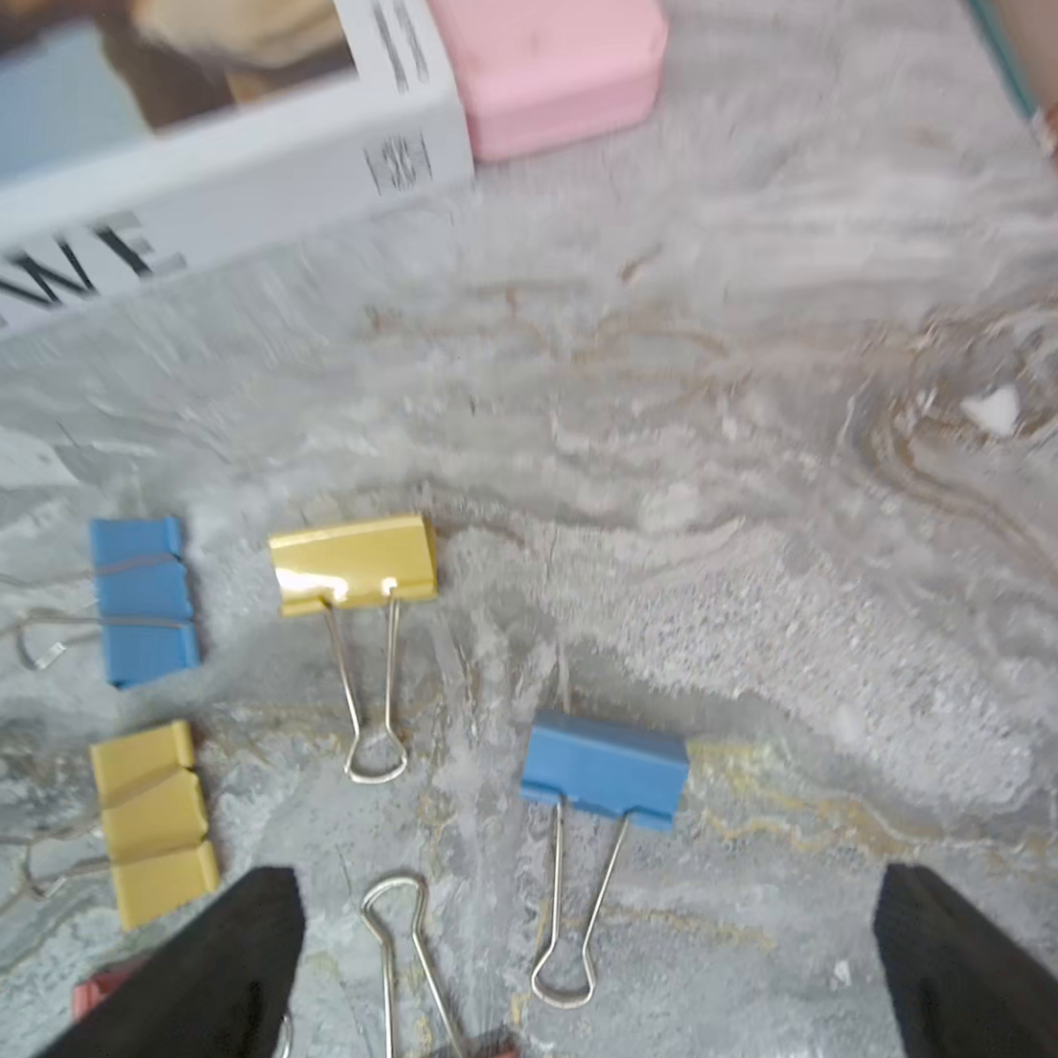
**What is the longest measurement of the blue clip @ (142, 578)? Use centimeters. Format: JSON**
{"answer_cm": 5.1}

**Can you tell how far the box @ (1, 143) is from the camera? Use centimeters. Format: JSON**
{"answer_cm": 21.4}

